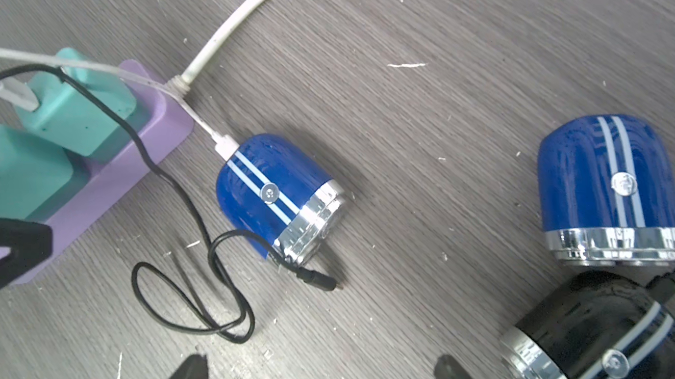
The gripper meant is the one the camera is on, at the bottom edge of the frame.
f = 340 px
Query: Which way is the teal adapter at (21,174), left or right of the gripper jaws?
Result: left
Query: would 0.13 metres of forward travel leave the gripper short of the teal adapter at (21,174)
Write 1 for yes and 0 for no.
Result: 0
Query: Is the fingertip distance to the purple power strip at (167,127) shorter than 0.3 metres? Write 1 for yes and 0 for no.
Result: 1
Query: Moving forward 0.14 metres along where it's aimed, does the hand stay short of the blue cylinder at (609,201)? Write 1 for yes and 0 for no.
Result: 0
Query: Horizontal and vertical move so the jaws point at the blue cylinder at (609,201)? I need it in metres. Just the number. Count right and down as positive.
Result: 0.126, -0.007
